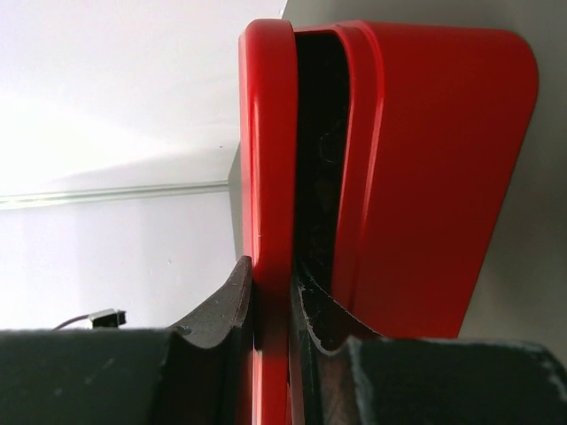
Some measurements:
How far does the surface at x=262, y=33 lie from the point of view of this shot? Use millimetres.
~98 millimetres

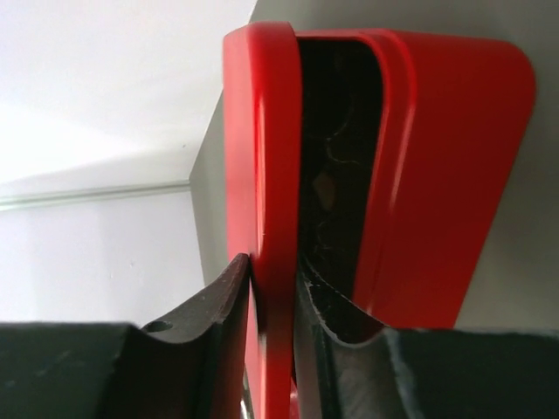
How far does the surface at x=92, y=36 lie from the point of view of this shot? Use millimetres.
~363 millimetres

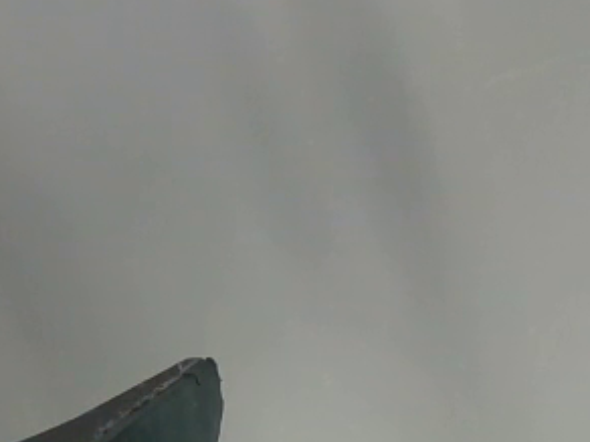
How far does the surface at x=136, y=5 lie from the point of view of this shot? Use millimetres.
~261 millimetres

